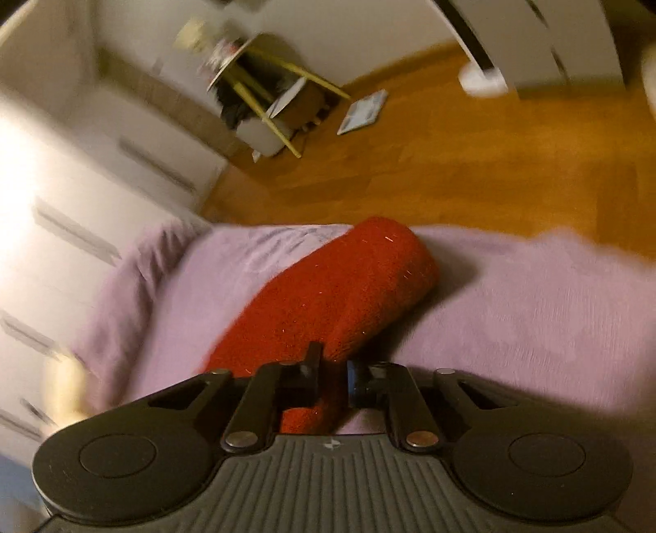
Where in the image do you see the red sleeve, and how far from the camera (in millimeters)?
[349,287], 141 millimeters

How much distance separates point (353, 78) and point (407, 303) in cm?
179.9

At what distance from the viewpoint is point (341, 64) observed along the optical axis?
1.428 meters

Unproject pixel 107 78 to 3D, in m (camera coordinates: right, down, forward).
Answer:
(-2.552, -2.265, 2.212)

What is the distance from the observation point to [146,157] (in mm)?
2845

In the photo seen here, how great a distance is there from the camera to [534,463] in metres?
0.041

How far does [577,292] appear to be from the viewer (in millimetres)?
87

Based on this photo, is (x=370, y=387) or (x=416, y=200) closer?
(x=370, y=387)

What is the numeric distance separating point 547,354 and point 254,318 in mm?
158

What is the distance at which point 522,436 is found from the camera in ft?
0.163

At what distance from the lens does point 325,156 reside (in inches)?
59.77

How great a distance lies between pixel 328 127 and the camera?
5.483 feet

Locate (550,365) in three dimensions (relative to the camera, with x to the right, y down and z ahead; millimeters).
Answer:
(77, 31, 84)

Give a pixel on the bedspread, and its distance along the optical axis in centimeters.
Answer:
(512, 295), 10.8 centimeters

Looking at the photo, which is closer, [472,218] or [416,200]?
[472,218]

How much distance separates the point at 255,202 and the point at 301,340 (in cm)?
194.8

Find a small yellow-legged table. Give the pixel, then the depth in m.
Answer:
(262,90), 1.597 m

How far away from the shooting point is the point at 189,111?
8.473 ft

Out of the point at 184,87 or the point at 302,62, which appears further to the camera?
the point at 184,87

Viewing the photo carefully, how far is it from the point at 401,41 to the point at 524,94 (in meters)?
0.697

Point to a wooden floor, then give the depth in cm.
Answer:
(471, 156), 83.5 cm
